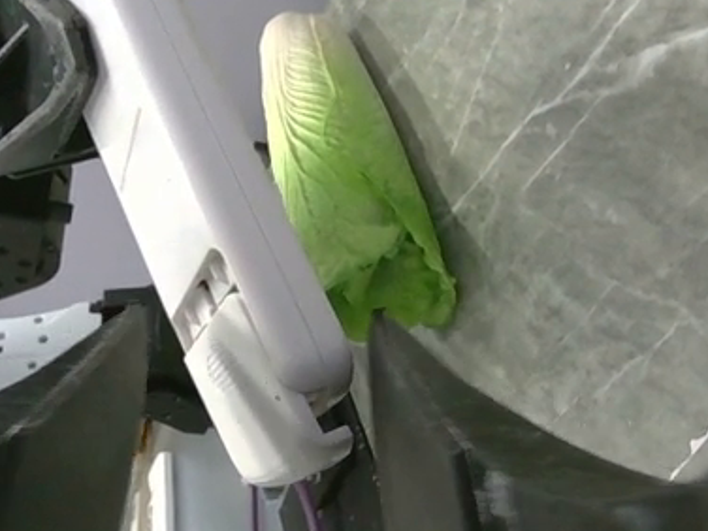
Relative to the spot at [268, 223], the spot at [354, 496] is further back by 12 inches.
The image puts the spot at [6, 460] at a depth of 3 inches.
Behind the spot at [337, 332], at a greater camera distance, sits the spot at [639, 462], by 6 inches.
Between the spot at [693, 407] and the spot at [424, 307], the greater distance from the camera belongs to the spot at [424, 307].
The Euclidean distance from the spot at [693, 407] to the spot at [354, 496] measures 10 inches.
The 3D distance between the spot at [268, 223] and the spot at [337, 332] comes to 1 inch.
